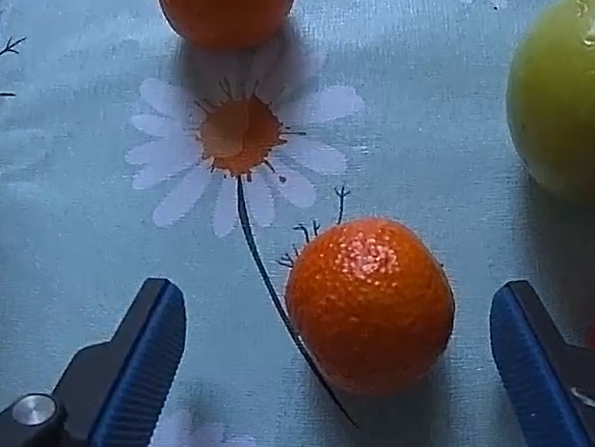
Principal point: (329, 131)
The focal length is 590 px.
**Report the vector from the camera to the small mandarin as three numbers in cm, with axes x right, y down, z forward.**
(0.6, 2.7, 9.9)

